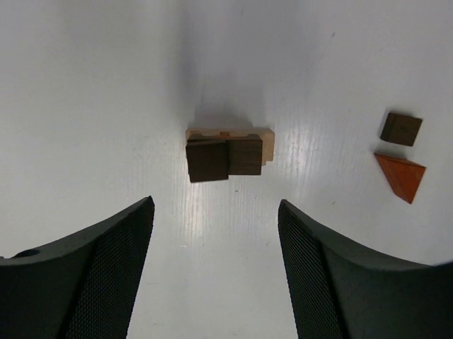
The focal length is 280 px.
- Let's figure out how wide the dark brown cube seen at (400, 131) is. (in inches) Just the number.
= 1.3
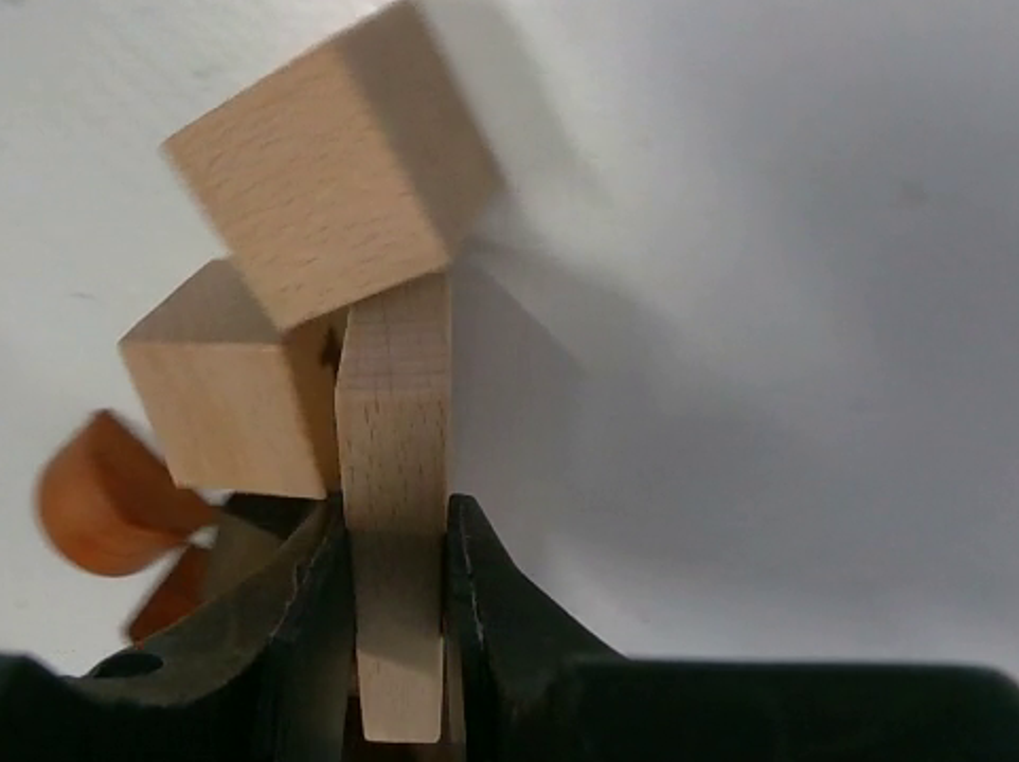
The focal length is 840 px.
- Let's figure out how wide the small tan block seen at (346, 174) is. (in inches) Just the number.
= 1.5
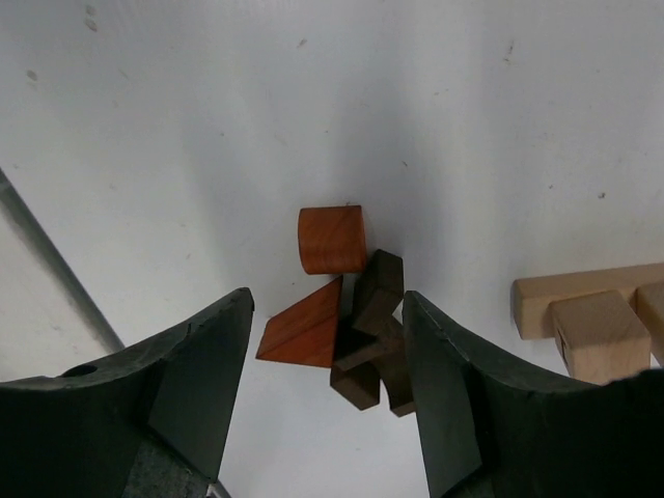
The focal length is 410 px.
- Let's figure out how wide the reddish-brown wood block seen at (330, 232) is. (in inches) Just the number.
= 1.2
